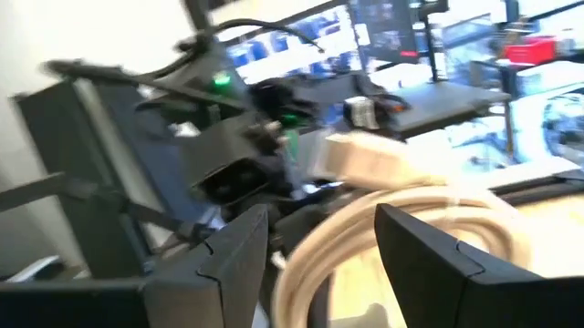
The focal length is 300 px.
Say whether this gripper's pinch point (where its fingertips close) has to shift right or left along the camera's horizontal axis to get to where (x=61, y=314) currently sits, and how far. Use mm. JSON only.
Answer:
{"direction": "left", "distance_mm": 39}

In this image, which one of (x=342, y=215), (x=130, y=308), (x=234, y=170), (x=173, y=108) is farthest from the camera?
(x=173, y=108)

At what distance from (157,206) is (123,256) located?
1.713 ft

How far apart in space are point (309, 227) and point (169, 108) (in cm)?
15.7

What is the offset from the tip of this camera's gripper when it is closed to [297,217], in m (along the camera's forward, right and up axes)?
(0.096, -0.011, -0.018)

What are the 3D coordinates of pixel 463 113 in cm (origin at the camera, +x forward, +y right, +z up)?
(102.0, 57.6, 17.9)

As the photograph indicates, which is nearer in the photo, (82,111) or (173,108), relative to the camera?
(173,108)

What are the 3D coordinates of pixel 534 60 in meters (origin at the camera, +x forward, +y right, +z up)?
(1.993, 1.615, 0.712)

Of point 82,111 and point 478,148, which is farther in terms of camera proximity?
point 478,148

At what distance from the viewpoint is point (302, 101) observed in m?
0.29

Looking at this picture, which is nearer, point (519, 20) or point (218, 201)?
point (218, 201)

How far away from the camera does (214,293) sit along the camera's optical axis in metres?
0.06

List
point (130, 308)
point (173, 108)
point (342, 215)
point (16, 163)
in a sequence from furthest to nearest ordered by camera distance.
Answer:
point (16, 163) → point (173, 108) → point (342, 215) → point (130, 308)

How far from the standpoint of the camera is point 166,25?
99.04 inches

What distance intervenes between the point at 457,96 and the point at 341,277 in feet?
2.98

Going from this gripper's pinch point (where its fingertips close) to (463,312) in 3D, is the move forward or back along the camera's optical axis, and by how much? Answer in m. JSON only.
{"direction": "back", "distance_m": 0.050}

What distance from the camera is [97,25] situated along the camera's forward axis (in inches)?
97.21

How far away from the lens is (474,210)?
4.90 inches

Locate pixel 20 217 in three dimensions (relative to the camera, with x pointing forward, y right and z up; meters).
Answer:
(2.706, -2.566, -0.487)

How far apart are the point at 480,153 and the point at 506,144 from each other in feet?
0.71

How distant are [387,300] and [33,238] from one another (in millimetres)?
3484

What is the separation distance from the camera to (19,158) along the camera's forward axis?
256.0 centimetres

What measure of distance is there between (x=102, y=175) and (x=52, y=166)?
398mm

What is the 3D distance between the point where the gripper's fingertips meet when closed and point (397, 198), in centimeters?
3.1

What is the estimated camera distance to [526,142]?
2584 millimetres

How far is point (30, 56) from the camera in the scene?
2.50 metres

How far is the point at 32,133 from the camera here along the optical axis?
2366mm
